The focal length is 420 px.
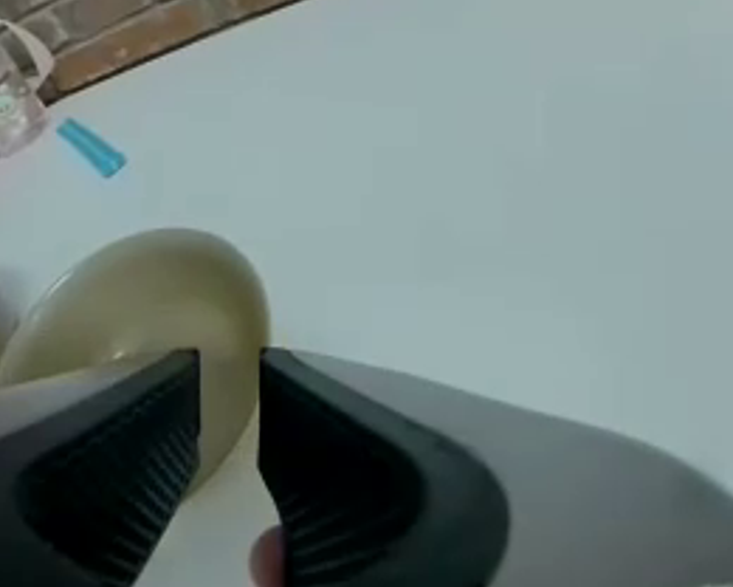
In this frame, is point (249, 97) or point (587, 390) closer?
point (587, 390)

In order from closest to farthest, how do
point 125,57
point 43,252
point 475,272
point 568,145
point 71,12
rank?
point 475,272 < point 568,145 < point 43,252 < point 71,12 < point 125,57

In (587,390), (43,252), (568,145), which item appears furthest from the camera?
(43,252)

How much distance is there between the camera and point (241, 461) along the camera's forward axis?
170 millimetres

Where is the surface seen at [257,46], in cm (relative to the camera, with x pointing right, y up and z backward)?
(-10.0, 24.2, -36.4)

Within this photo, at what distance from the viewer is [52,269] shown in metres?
0.238

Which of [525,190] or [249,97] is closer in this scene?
[525,190]

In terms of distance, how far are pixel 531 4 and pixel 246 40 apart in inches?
11.09

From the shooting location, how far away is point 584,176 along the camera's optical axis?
0.675 ft

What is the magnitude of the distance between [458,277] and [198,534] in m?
0.142

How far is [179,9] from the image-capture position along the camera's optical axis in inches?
14.85

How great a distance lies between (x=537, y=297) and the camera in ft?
0.591

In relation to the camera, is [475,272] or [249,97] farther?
[249,97]

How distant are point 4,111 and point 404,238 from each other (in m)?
0.435

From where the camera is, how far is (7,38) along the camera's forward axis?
289mm

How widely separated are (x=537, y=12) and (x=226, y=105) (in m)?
0.269

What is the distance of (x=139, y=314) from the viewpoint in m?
0.181

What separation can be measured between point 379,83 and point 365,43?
0.232 ft

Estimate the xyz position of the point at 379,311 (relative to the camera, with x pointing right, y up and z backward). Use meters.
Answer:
(0.005, -0.008, -0.190)

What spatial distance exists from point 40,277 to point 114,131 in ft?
0.570

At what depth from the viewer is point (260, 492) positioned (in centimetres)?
15.7

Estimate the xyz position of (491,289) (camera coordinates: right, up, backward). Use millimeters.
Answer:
(52, 1, -186)

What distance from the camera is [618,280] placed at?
17.6 centimetres
